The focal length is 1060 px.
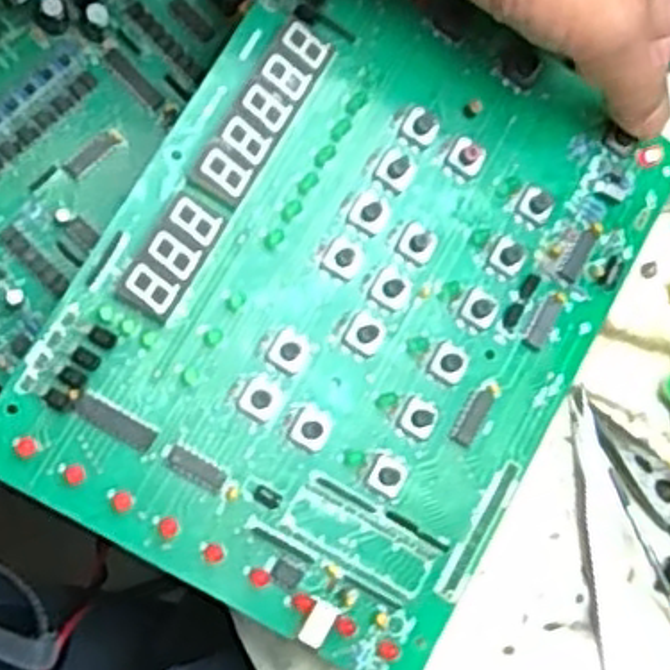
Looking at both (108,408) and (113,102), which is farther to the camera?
(113,102)

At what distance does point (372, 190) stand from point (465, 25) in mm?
68

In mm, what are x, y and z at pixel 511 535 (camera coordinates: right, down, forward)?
(62, 70, 371)

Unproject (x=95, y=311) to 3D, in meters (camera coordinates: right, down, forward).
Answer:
(-0.074, -0.007, 0.333)

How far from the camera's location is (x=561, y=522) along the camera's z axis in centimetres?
37.3

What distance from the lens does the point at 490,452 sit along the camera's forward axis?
357mm

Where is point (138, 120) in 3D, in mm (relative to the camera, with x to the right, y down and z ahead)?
(-71, -78, 391)

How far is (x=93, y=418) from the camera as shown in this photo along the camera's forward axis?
1.086ft

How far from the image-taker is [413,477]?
1.151 ft

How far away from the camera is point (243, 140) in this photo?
0.34m

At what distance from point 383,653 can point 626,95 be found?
196 millimetres

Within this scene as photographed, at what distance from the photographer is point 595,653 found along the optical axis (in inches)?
14.04

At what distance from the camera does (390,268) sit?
0.35 m

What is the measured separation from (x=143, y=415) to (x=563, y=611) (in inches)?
6.22

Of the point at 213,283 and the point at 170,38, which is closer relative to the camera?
the point at 213,283

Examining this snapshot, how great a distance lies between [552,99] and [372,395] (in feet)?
0.41

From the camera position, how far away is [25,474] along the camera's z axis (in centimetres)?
32.6

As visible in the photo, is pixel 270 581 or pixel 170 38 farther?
pixel 170 38

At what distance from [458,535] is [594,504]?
5.7cm

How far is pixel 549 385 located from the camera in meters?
0.36

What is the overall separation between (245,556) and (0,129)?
0.574 feet
